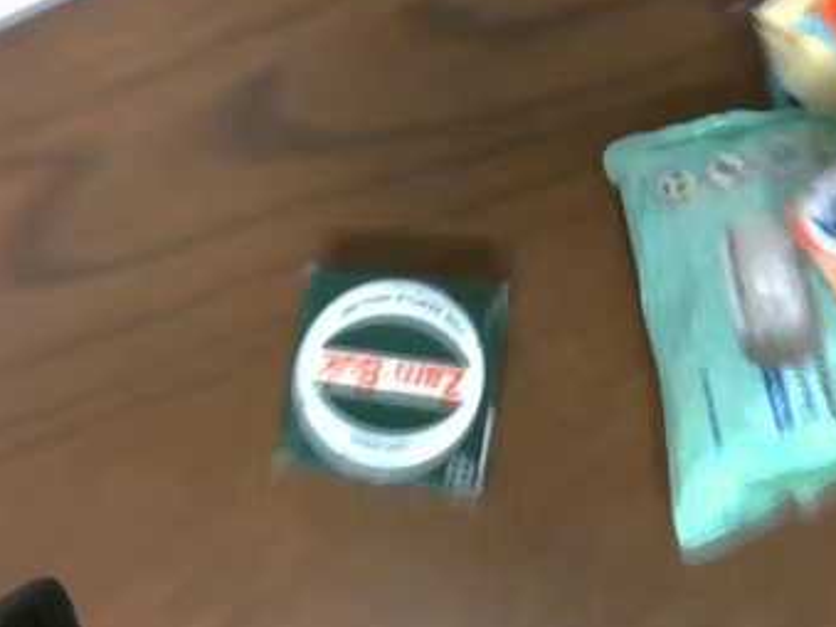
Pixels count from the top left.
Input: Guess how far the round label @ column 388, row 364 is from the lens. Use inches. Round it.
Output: 10 inches.
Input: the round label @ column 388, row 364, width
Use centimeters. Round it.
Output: 6 centimeters.
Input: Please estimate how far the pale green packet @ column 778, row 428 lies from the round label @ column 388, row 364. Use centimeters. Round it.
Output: 11 centimeters.
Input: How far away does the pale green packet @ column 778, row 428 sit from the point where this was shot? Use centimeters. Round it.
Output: 22 centimeters.
